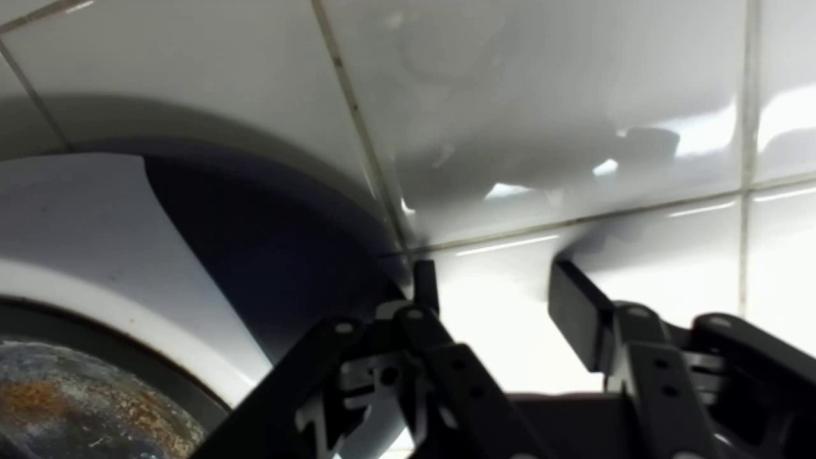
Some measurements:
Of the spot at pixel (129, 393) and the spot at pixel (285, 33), the spot at pixel (285, 33) is lower.
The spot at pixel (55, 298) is 6.1 centimetres above the work surface.
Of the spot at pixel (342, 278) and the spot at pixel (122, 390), the spot at pixel (122, 390) is higher.
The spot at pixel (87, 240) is 5.2 centimetres above the work surface.
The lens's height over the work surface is 14.4 centimetres.
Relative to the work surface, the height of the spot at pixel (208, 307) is 5.4 centimetres.
